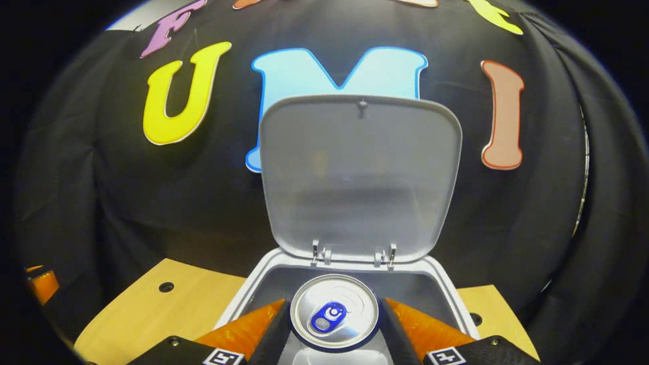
| sensor-to-pop can located at [334, 310] distance | 0.118 m. |
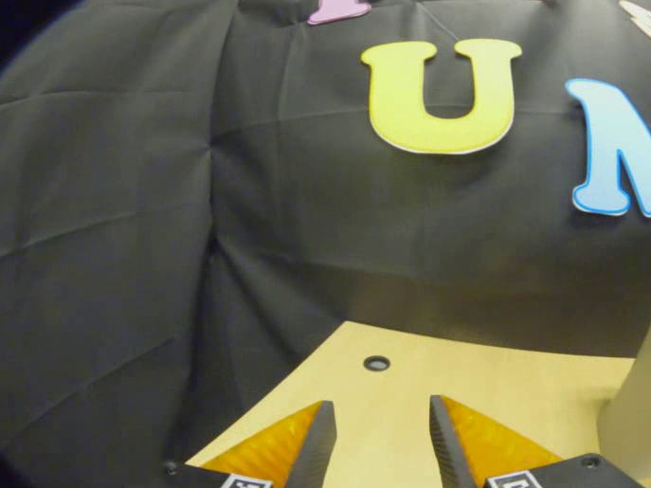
| sensor-to-point at [388, 244] distance | 0.674 m. |
